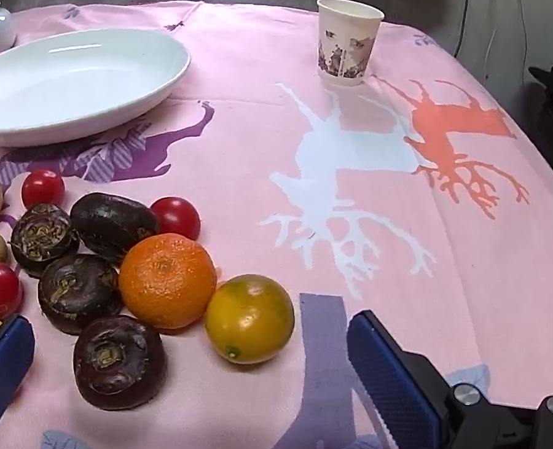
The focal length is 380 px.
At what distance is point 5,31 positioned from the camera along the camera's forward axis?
0.376m

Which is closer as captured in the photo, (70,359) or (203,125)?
(70,359)

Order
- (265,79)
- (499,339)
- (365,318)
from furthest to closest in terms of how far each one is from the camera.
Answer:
(265,79)
(499,339)
(365,318)

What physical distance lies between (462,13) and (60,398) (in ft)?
4.165

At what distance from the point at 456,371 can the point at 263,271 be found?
0.396ft

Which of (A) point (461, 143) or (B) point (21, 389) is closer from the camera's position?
(B) point (21, 389)

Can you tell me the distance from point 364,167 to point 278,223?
9.1 cm

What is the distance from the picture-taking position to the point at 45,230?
0.177m

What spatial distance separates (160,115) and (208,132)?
0.051 m

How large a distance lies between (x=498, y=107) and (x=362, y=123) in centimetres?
22.4

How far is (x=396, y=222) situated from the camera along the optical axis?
0.790 ft

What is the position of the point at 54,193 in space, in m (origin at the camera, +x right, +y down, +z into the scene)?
(-0.133, -0.019, 0.200)

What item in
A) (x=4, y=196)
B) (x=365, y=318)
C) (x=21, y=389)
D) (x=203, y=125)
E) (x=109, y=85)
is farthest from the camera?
(x=109, y=85)

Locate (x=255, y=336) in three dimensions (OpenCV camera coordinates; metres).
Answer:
(-0.007, 0.045, 0.147)

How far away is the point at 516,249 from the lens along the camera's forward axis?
235 mm

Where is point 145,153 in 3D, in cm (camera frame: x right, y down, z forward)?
(-9.6, -5.3, 26.6)

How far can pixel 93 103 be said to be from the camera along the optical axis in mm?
305

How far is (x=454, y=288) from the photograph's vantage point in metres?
0.208

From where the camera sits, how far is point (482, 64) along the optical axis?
1.033 metres

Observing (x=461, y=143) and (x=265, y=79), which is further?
(x=265, y=79)

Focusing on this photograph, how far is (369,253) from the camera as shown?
0.728ft

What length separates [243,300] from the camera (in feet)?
0.503

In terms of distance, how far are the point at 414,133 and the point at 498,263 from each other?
14.6cm
